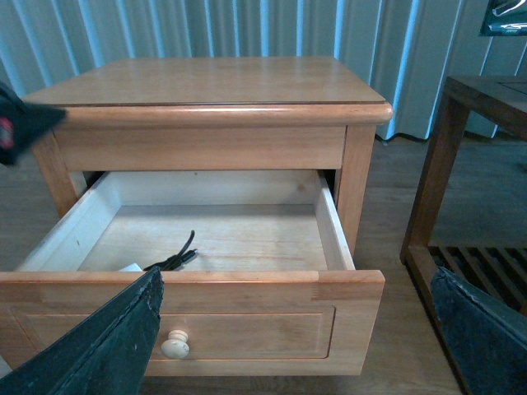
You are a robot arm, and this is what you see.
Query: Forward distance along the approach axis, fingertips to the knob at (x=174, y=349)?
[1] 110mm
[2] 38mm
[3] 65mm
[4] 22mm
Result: [1] 110mm
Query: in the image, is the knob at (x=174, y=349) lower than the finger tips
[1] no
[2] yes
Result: [2] yes
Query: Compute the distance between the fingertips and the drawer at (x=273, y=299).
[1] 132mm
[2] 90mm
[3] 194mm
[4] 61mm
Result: [3] 194mm
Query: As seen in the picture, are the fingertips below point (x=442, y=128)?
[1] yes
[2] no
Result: [1] yes
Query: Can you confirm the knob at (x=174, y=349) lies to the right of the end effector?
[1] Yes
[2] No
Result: [2] No
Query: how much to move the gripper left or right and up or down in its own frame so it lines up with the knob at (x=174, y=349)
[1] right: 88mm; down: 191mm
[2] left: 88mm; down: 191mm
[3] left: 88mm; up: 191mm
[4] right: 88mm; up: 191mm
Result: [2] left: 88mm; down: 191mm
